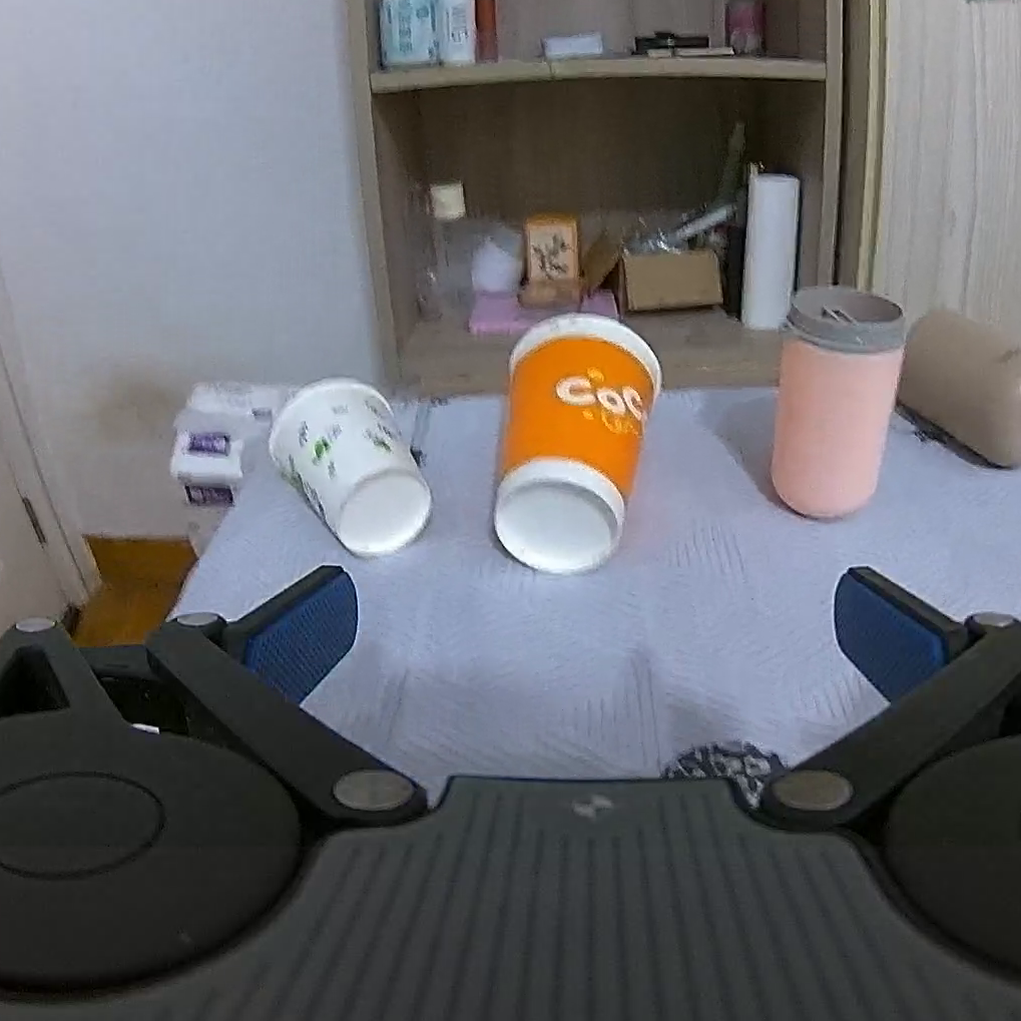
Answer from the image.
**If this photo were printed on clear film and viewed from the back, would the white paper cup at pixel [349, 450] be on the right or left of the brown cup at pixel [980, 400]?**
right

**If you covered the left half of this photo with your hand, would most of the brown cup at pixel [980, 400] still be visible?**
yes

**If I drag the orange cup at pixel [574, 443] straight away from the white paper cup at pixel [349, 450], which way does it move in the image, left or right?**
right

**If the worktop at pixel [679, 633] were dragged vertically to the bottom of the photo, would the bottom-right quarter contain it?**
yes

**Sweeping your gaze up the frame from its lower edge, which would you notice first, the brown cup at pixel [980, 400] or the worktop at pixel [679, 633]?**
the worktop

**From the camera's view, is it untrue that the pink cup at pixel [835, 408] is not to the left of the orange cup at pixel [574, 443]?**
no

